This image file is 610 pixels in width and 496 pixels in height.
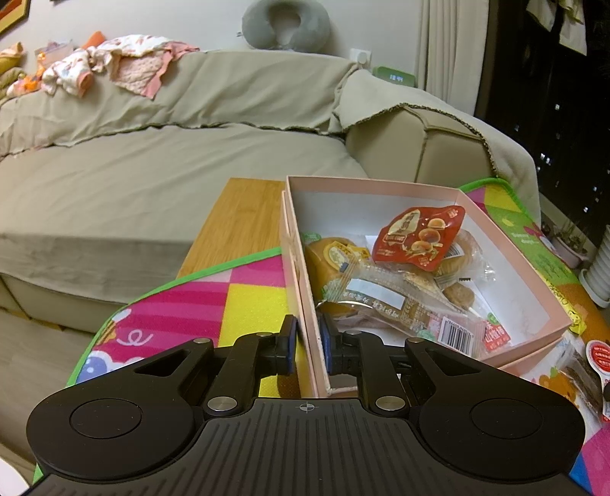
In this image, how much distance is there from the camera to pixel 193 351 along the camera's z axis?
0.248 feet

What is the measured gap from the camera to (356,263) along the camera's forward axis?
0.608 feet

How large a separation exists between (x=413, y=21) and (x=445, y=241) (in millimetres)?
1147

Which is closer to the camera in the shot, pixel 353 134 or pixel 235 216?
pixel 235 216

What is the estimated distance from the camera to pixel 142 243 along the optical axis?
35.9cm

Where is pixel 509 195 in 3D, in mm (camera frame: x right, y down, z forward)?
(351, -79, 416)

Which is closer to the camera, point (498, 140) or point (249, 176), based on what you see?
point (498, 140)

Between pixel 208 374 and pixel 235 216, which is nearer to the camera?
pixel 208 374

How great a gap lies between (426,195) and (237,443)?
0.797 ft

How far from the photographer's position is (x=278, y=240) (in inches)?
10.74

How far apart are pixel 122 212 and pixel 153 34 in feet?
3.052

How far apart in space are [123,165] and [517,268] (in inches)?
29.19

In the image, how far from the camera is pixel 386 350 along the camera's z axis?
8.3cm

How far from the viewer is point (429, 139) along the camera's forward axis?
0.359 meters

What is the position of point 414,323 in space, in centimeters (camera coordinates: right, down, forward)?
(5.7, 5.1, 15.4)

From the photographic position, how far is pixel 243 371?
6.8cm

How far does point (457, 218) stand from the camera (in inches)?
7.94
